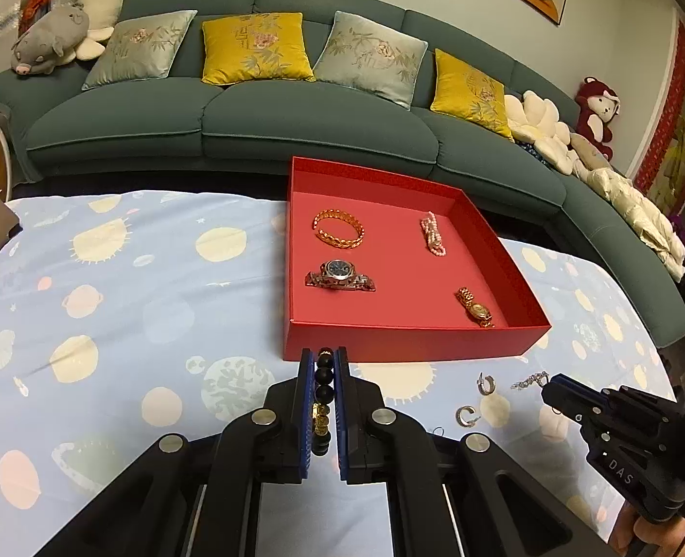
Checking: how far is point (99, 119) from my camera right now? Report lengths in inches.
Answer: 22.6
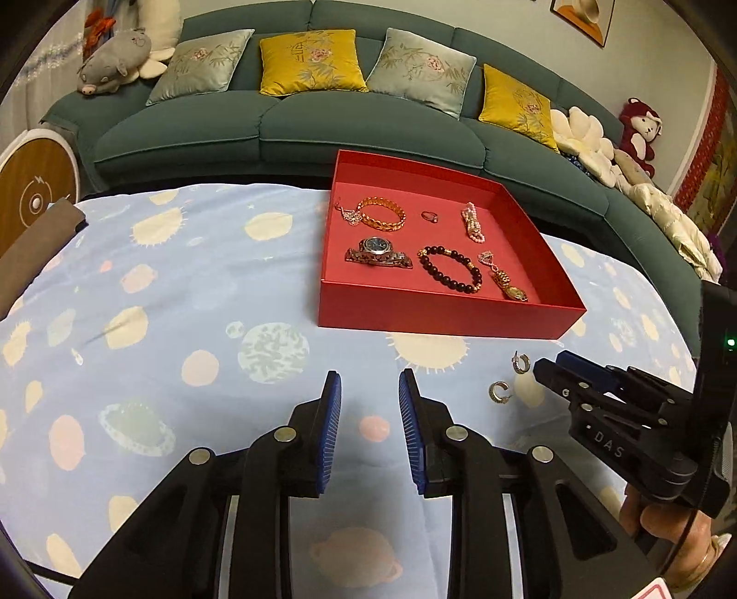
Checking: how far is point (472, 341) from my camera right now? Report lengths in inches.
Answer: 9.0
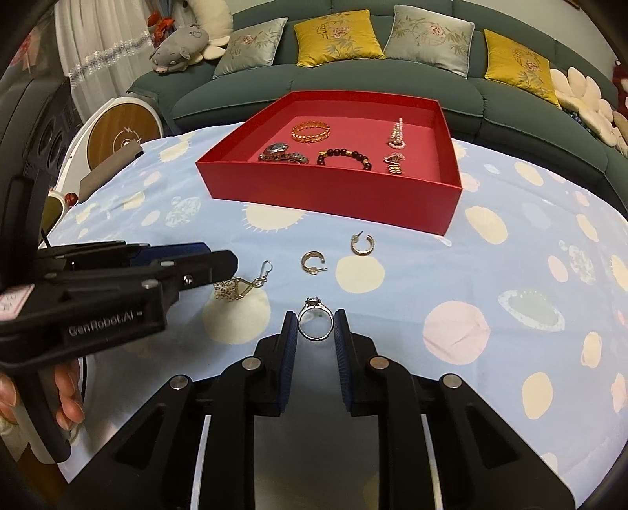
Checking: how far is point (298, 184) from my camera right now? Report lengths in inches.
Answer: 7.6
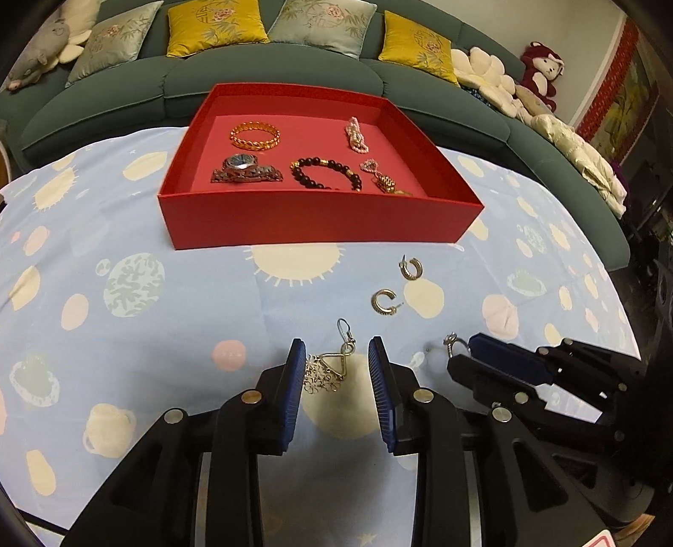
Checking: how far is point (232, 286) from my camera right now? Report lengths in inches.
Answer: 6.1
